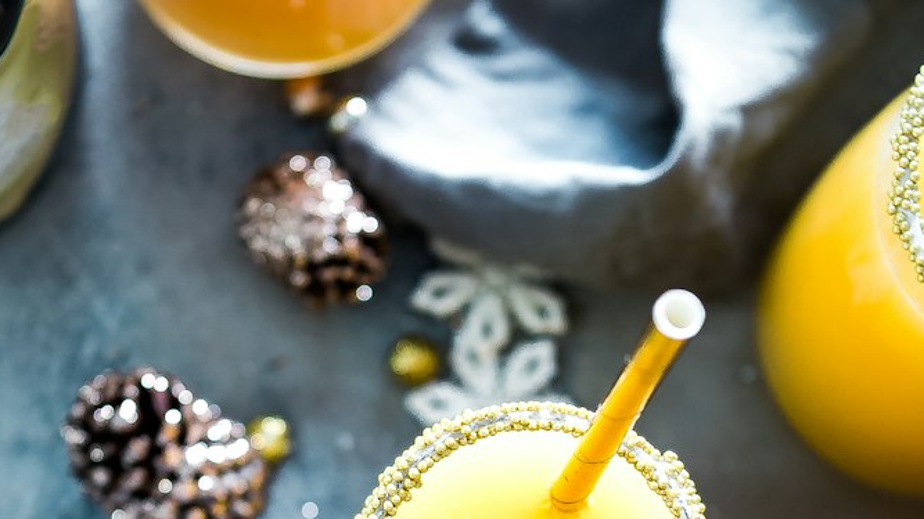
The extra depth of pixel (x=227, y=299) over the yellow striped straw located at (x=628, y=397) is 15.6 centimetres.
Pixel (x=316, y=323) appears at a camera distance of 62.8 centimetres.
The camera's distance to pixel (x=745, y=202) comes out to 60.7 centimetres.
The depth of pixel (x=255, y=150) is 63.2 centimetres.
The straight-line distance between pixel (x=255, y=150) and the yellow striped straw located at (x=628, y=397) is 18.5 centimetres.
Measured point to point, pixel (x=745, y=202) and pixel (x=227, y=299) are 11.3 centimetres apart.
